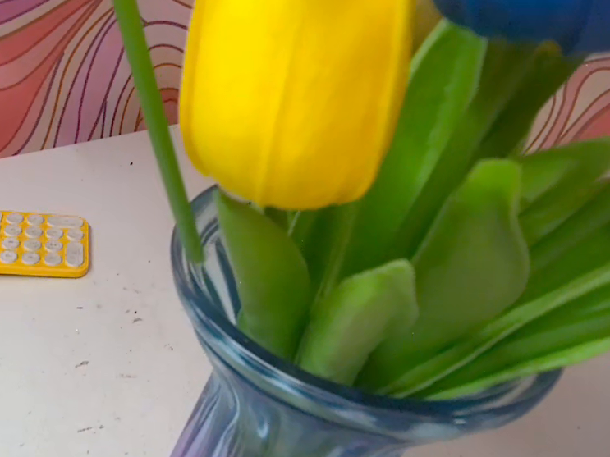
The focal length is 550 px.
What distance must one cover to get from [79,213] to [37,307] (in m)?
0.14

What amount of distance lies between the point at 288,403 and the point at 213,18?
0.08m

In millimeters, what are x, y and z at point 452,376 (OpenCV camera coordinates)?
(31, 32, 141)

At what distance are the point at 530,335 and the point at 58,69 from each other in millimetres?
660

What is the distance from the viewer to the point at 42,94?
2.146ft

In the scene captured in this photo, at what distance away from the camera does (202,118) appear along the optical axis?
8.7cm

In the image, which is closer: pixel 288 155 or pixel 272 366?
pixel 288 155

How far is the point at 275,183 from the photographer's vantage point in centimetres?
9.0

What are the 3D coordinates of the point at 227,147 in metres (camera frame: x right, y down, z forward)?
(-0.013, -0.012, 0.088)

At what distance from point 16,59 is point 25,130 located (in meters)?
0.09

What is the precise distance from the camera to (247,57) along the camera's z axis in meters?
0.08

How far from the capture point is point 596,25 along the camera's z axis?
9.3 centimetres

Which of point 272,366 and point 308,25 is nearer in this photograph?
point 308,25

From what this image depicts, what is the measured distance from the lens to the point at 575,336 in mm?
139

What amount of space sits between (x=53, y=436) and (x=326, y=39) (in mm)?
331

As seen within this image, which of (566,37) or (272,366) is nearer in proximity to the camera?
(566,37)

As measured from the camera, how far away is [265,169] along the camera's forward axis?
0.09m

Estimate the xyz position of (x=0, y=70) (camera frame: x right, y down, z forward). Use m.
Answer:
(-0.361, -0.182, 0.604)

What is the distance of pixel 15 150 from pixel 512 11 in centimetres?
70.2

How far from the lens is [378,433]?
0.425 ft

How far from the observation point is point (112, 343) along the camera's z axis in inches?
15.95
